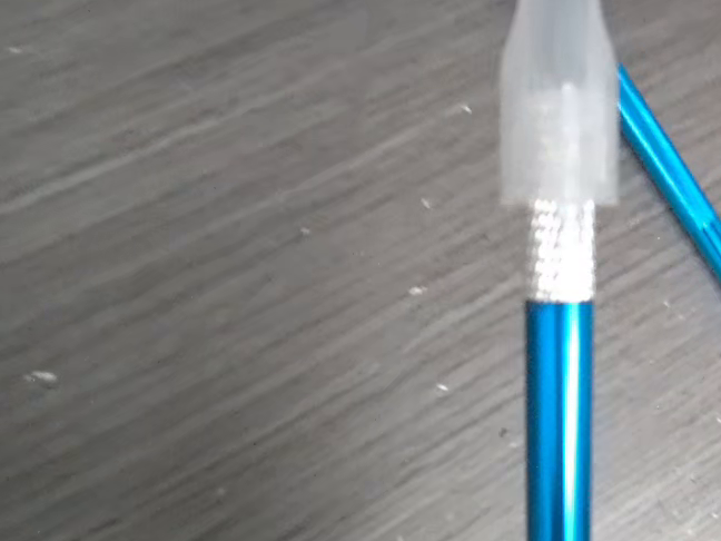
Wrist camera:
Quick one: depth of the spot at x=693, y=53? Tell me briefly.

The depth is 17 cm.

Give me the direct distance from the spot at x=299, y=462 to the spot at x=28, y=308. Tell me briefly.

Best guess: 5 cm.

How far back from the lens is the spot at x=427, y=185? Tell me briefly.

Roughly 16 cm from the viewpoint.

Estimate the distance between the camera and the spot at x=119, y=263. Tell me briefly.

15 cm.

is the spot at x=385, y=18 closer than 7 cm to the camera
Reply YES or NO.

NO.

